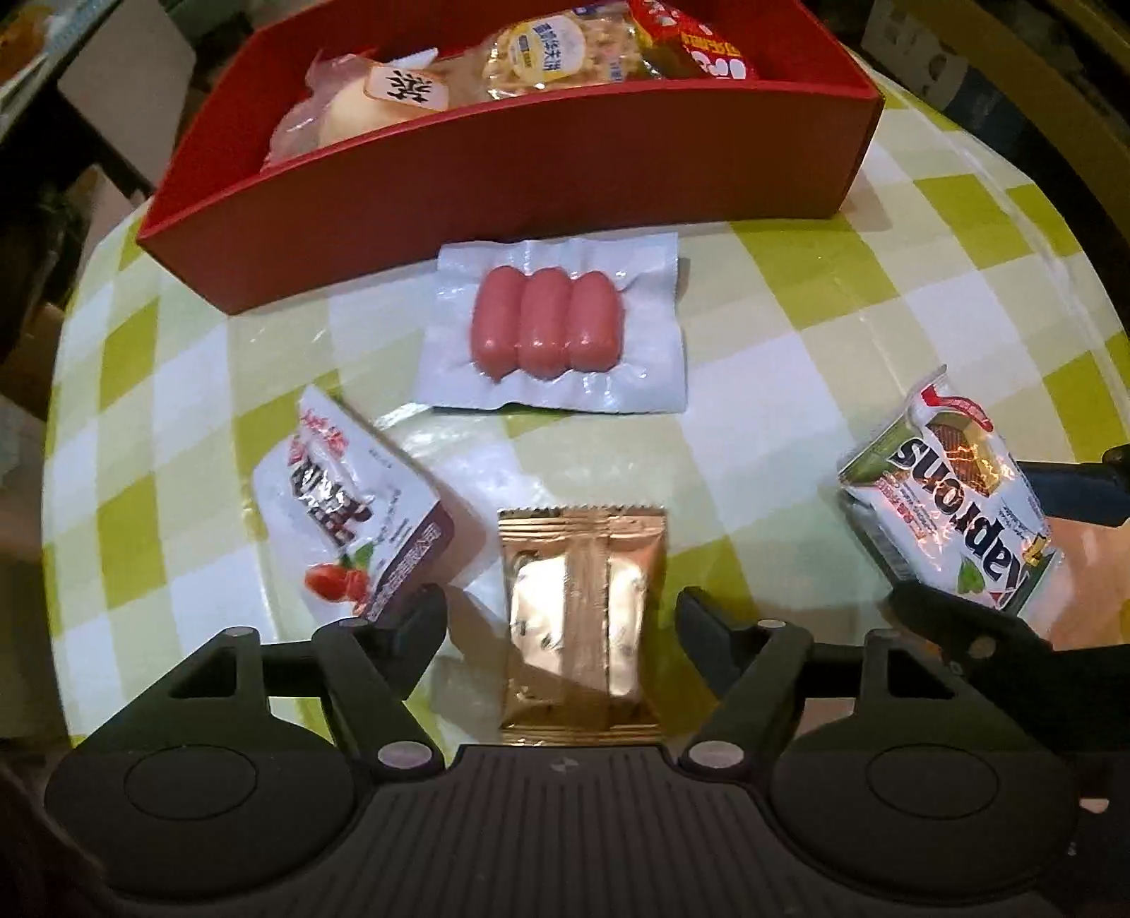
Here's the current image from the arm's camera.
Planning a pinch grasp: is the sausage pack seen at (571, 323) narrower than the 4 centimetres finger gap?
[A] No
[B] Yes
A
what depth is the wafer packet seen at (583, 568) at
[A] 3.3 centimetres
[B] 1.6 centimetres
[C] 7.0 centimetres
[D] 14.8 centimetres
D
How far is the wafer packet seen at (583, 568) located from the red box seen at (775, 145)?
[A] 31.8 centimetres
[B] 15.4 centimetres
B
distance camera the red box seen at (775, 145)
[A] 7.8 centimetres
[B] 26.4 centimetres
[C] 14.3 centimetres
C
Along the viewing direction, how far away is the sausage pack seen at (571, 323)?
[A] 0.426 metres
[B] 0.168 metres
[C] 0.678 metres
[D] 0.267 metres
B
